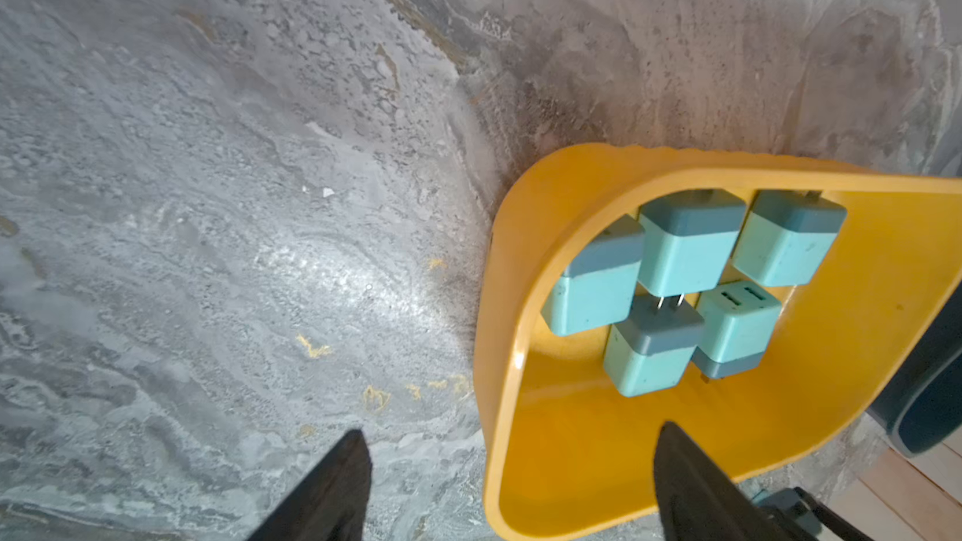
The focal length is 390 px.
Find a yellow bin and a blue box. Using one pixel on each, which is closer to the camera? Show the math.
Yellow bin: pixel (570, 435), depth ≈ 20.3 cm
Blue box: pixel (589, 301), depth ≈ 16.3 cm
Comparison: 16.3 < 20.3
Answer: blue box
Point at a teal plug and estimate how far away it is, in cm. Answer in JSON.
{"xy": [651, 341], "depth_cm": 19.2}
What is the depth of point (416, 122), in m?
0.140
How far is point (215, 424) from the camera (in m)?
0.164
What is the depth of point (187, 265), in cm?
13.4
